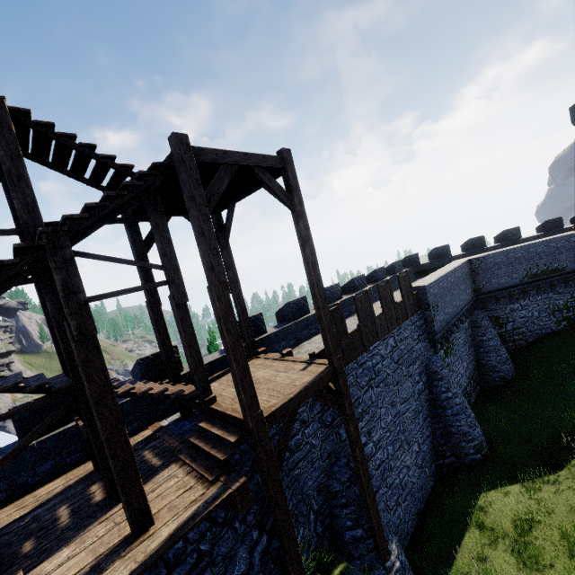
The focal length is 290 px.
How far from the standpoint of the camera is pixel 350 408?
8.16 metres

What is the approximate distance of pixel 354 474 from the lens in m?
9.15

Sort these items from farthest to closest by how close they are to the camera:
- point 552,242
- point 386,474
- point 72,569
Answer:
point 552,242
point 386,474
point 72,569

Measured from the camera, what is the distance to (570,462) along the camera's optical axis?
12406mm

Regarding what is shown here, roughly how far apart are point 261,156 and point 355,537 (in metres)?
11.0

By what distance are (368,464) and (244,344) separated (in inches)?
251

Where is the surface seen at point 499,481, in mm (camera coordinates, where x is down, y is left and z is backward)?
(8513, -9342, -12641)

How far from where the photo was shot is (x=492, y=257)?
20.1 metres

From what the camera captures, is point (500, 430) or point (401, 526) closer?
point (401, 526)

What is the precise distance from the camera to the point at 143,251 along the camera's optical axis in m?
8.55

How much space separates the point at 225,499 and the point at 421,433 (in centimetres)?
1166

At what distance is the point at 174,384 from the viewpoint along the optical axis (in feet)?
27.3

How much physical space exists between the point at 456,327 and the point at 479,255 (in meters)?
5.98

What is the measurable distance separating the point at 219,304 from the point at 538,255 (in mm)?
23841

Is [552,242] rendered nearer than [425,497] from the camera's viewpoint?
No

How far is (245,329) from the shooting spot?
35.1 ft

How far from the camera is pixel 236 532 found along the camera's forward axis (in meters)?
5.78

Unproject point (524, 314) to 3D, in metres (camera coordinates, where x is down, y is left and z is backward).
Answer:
(1.93, -17.20, -20.89)

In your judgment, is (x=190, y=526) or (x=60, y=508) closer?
(x=190, y=526)

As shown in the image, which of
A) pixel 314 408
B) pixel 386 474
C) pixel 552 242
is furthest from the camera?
pixel 552 242

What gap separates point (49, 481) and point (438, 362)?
51.2 feet

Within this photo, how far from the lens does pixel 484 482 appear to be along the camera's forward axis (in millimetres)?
12609

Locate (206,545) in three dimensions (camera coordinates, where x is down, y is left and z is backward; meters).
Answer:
(4.71, 1.48, -5.24)
